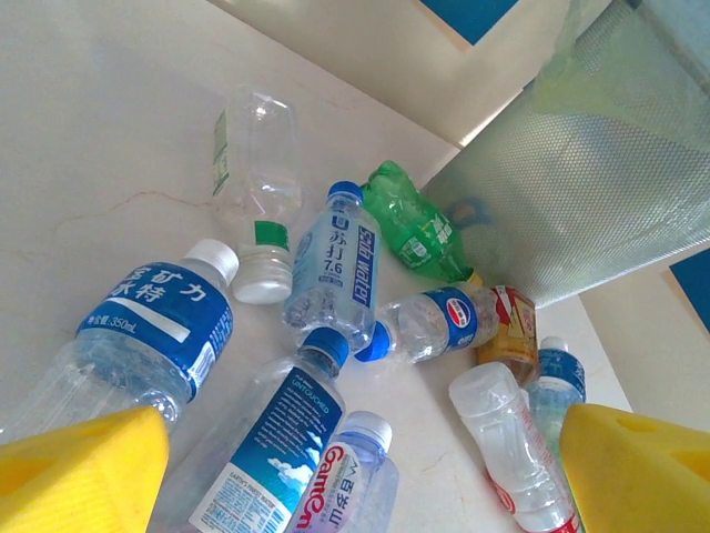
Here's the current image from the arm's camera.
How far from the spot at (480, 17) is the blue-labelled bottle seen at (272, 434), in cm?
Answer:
About 58 cm, straight-line.
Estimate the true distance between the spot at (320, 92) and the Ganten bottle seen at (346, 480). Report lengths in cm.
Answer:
Close to 44 cm.
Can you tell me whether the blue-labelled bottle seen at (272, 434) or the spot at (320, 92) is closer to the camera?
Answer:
The closer one is the blue-labelled bottle seen at (272, 434).
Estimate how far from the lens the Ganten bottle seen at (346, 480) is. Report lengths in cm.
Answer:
Around 22 cm.
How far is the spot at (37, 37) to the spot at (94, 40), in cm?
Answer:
approx 4 cm
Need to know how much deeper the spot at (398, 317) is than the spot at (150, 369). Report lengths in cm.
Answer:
Around 16 cm, I think.
